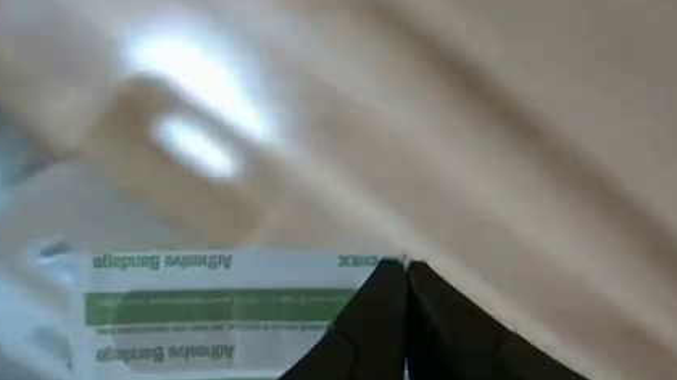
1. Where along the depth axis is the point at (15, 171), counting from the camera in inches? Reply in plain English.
The range from the camera to the point at (15, 171) is 12.9 inches.
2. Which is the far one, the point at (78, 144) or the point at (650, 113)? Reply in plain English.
Of the point at (78, 144) and the point at (650, 113), the one with the larger depth is the point at (78, 144).
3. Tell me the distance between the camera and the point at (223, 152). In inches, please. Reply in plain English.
The point at (223, 152) sits 10.0 inches from the camera.
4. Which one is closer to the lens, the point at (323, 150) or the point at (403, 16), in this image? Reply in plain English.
Looking at the point at (323, 150) and the point at (403, 16), what sits nearer the lens is the point at (403, 16).
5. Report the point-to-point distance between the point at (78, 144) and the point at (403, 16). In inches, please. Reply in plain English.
The distance of the point at (78, 144) from the point at (403, 16) is about 8.8 inches.
